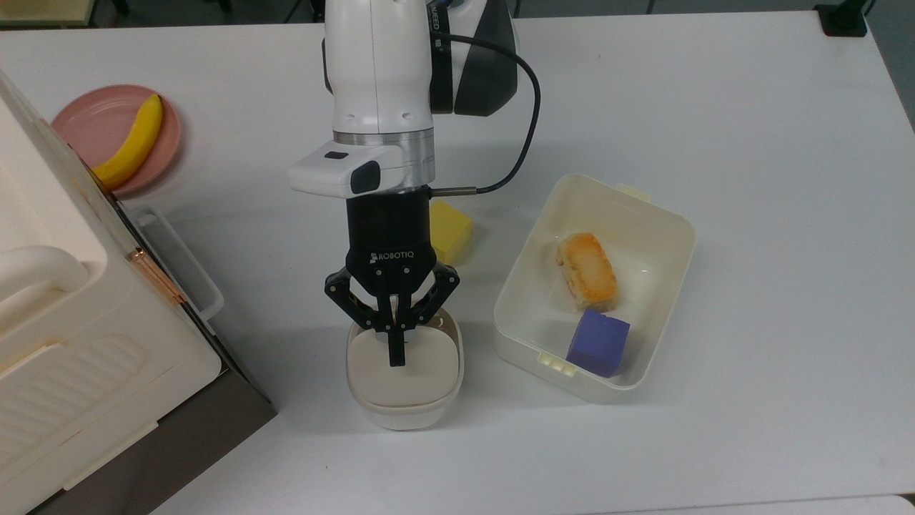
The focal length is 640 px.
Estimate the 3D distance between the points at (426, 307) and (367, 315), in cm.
5.5
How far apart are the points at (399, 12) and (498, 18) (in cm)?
12.7
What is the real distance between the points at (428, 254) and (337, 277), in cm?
8.7
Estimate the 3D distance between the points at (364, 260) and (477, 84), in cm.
19.4
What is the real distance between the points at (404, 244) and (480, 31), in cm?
20.8
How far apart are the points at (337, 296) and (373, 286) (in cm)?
3.4
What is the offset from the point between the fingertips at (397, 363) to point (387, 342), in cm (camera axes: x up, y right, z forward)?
2.2, -0.7, -1.5
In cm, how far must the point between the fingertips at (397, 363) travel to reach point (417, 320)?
5.4
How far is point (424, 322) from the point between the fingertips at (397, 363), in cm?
5.5
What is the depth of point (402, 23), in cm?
49.9
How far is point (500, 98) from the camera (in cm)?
61.5
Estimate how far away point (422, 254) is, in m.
0.588
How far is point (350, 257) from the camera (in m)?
0.579
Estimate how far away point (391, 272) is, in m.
0.588
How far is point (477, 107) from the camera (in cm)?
62.2
